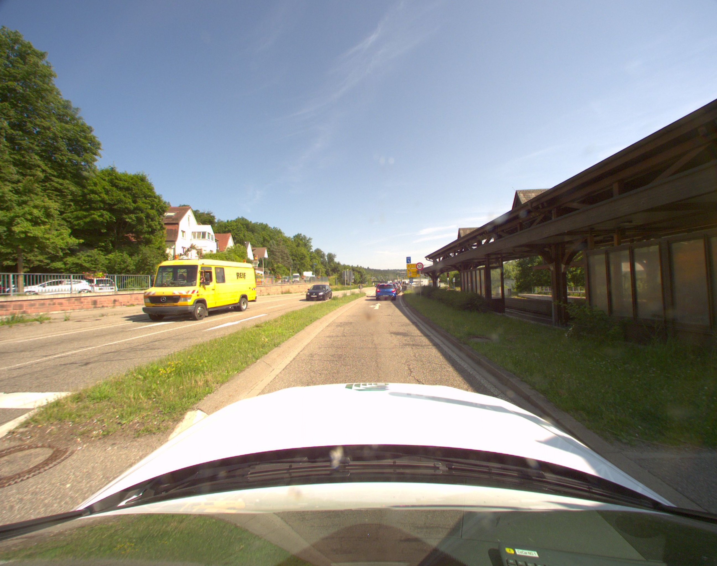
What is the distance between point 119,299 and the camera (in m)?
16.6

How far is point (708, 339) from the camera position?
4499 mm

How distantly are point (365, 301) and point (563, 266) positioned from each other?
14403mm

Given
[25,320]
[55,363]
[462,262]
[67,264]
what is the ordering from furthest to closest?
1. [67,264]
2. [462,262]
3. [25,320]
4. [55,363]

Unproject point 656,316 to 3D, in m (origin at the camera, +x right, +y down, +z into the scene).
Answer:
(5.95, 0.70, 5.45)

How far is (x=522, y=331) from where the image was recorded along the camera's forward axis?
708cm

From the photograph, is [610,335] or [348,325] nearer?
[610,335]

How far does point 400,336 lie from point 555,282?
23.0ft

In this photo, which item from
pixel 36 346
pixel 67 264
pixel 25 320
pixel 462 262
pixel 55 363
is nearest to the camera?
pixel 55 363

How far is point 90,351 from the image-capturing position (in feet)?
19.4

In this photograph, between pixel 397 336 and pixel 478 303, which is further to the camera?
pixel 478 303

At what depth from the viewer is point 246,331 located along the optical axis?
23.2 feet

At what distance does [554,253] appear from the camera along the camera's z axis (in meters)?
10.2

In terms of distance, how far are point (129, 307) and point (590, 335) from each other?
20748 mm

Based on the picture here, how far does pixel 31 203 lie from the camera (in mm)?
13643

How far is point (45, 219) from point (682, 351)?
24197 millimetres

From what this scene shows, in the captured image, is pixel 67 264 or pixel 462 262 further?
pixel 67 264

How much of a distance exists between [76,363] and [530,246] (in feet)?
43.1

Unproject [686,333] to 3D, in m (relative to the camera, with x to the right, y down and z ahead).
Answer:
(5.88, 0.94, 4.89)

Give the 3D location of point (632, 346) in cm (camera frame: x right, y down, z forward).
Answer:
(512, 122, 511)

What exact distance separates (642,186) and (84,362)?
11036mm

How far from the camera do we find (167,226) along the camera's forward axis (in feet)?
125

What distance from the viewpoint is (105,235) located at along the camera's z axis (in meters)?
27.9
